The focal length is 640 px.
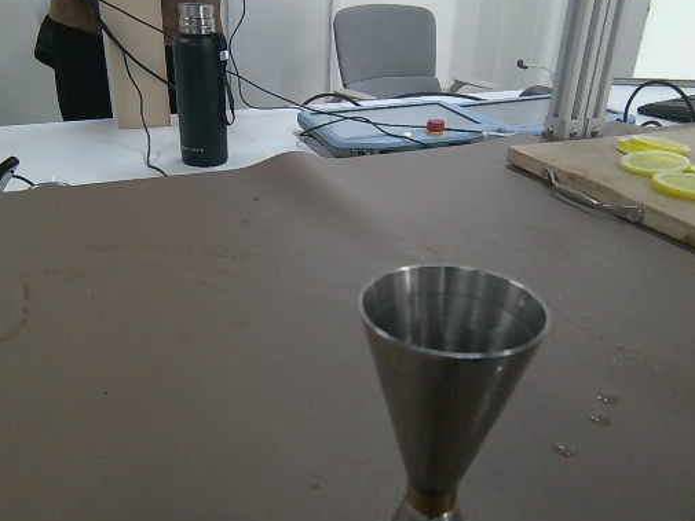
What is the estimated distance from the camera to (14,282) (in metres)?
0.401

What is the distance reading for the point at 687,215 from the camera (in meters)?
0.503

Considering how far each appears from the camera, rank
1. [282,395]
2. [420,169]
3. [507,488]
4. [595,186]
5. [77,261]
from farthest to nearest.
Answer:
1. [420,169]
2. [595,186]
3. [77,261]
4. [282,395]
5. [507,488]

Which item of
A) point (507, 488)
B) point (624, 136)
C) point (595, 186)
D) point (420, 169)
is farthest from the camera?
point (624, 136)

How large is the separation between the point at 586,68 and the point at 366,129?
1.362 ft

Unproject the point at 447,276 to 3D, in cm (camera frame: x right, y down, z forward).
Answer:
(2.8, 0.5, 17.8)

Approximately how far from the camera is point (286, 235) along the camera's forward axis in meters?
0.483

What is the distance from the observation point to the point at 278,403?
0.304m

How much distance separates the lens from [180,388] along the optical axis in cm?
31.1

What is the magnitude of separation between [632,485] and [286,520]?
0.469 ft

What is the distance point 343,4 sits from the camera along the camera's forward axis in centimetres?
259.2

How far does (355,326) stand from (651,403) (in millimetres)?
157

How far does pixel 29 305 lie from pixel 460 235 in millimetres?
304

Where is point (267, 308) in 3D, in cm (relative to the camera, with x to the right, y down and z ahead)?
(-4.8, 2.9, 38.3)

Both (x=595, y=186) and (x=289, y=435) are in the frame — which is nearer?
(x=289, y=435)

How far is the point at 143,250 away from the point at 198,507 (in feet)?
0.800

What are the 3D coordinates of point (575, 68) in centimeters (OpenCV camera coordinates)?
(24.9, -21.0, 70.9)

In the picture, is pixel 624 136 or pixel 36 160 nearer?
pixel 624 136

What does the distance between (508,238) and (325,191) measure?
0.165m

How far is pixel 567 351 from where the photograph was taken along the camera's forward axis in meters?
0.355

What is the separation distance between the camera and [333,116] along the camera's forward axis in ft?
3.706

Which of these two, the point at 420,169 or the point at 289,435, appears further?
the point at 420,169

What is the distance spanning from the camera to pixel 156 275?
415 millimetres
